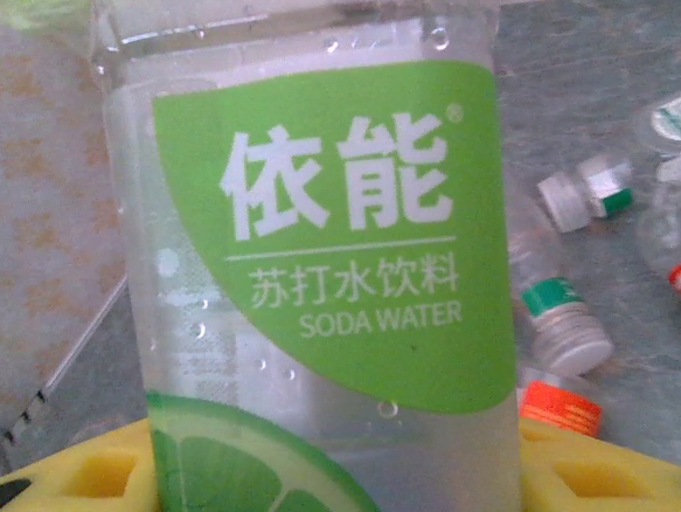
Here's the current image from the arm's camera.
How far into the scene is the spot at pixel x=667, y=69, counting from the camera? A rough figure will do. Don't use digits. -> Thirty-five centimetres
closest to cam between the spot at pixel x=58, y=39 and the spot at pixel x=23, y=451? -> The spot at pixel x=58, y=39
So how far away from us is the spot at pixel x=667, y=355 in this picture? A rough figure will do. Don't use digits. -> Twenty-five centimetres
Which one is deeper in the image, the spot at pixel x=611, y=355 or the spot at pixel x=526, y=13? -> The spot at pixel x=526, y=13
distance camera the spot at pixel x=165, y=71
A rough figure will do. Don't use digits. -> Six centimetres
